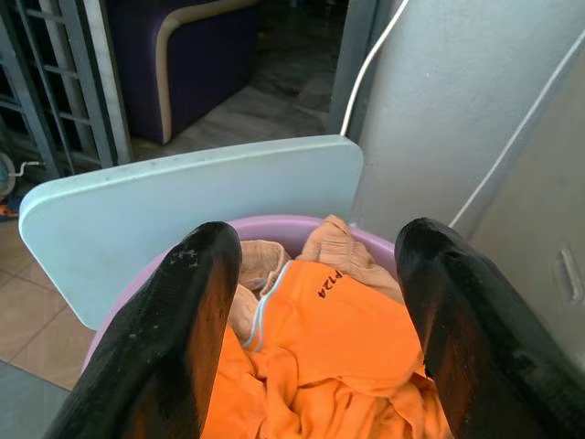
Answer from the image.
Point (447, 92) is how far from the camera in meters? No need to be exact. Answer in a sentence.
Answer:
The distance between the camera and point (447, 92) comes out to 0.77 m.
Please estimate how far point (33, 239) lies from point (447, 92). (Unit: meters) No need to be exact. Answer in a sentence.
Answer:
In the real scene, point (33, 239) and point (447, 92) are separated by 0.76 m, point to point.
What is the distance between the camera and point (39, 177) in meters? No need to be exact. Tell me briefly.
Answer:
The camera is separated from point (39, 177) by 1.18 m.
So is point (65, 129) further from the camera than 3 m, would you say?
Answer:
no
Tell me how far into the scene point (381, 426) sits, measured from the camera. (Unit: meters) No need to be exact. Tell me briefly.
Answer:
The z-distance from the camera to point (381, 426) is 0.26 m.
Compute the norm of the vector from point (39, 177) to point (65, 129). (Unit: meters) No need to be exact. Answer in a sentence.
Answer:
A straight line from point (39, 177) to point (65, 129) would be 0.20 m long.
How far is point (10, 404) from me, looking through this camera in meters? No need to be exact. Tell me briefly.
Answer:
The range from the camera to point (10, 404) is 0.78 m.
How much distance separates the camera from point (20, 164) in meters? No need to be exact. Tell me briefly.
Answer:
Measured from the camera, point (20, 164) is 1.15 m away.
